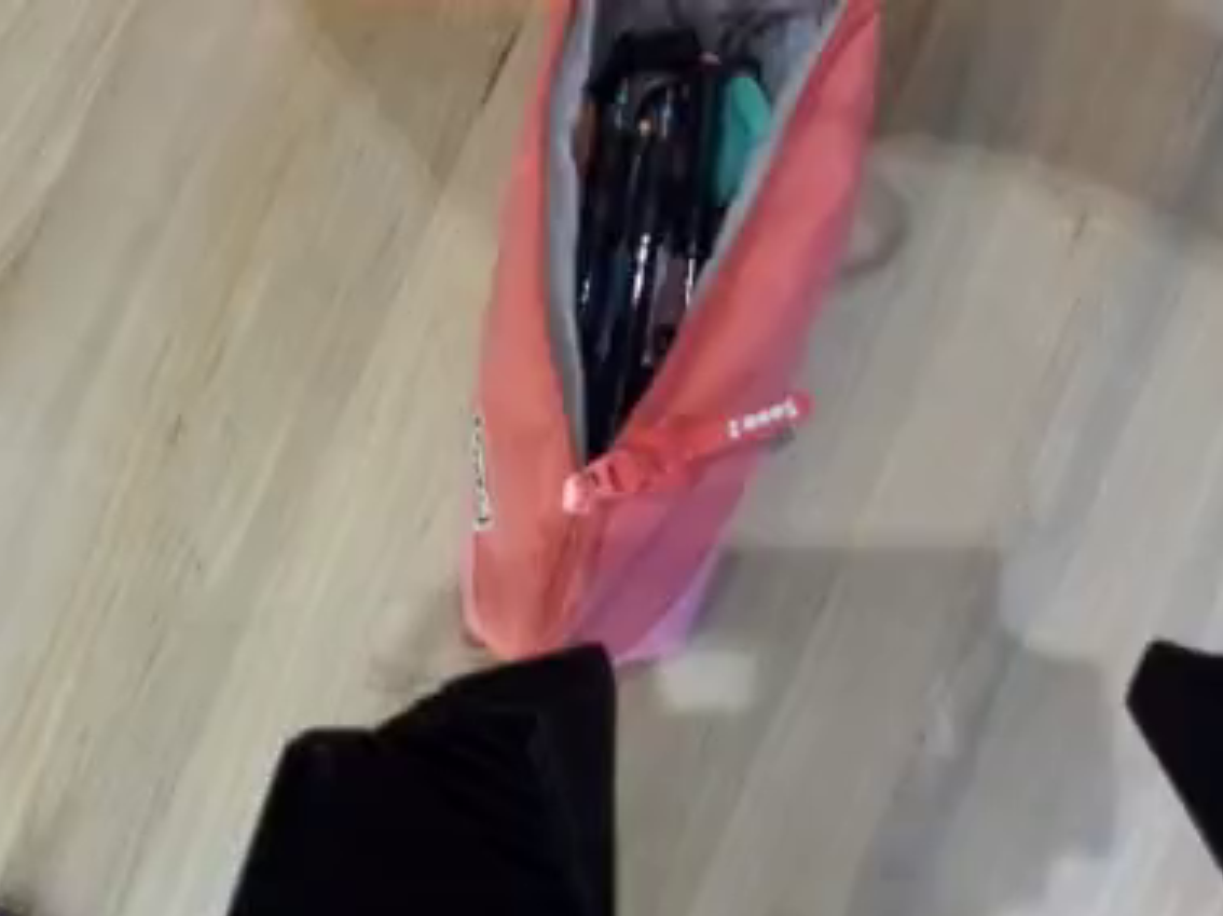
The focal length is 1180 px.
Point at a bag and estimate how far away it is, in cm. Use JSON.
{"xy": [590, 561], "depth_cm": 33.1}
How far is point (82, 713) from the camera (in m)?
0.42
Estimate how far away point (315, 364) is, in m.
0.42
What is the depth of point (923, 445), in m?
0.40
